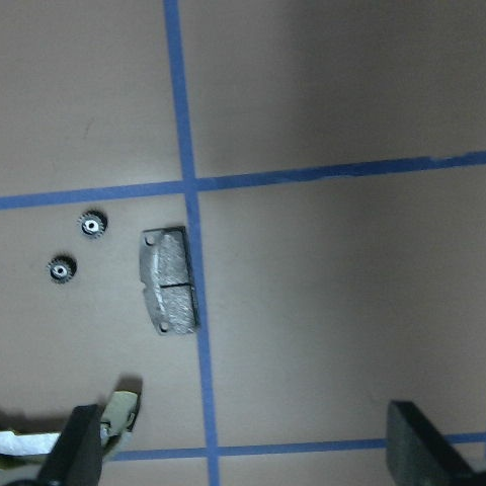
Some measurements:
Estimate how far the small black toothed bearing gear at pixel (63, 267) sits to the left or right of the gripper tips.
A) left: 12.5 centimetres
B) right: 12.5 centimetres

A) left: 12.5 centimetres

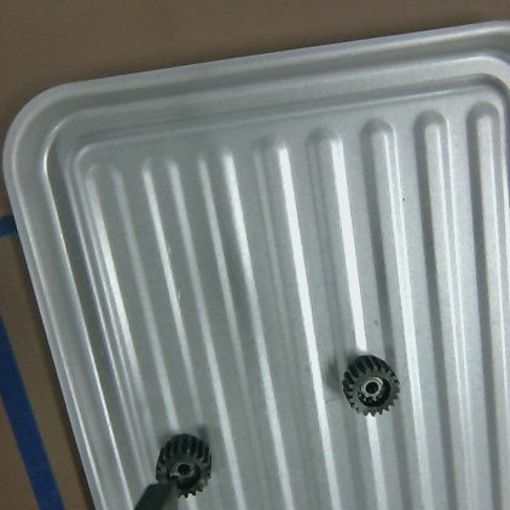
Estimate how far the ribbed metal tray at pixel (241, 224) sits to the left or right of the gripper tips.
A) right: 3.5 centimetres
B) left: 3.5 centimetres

B) left: 3.5 centimetres

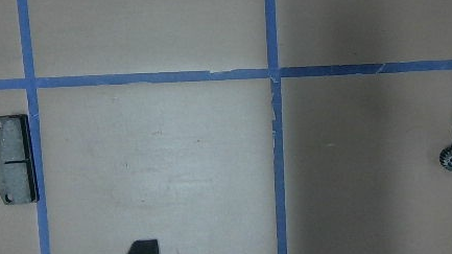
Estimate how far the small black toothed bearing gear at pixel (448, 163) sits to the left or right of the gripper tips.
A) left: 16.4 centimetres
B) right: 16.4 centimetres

B) right: 16.4 centimetres

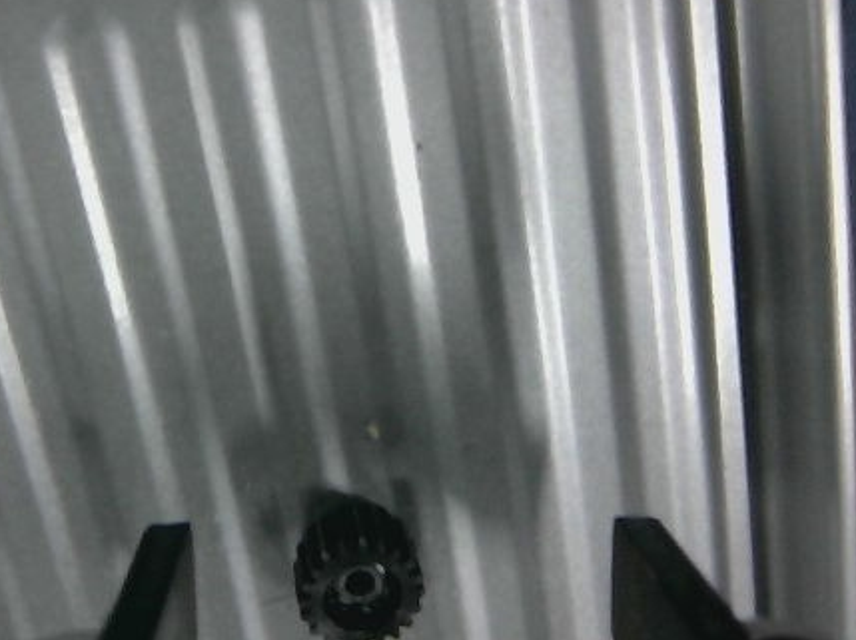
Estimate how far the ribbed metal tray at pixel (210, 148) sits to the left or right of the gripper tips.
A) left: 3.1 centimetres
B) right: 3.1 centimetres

A) left: 3.1 centimetres

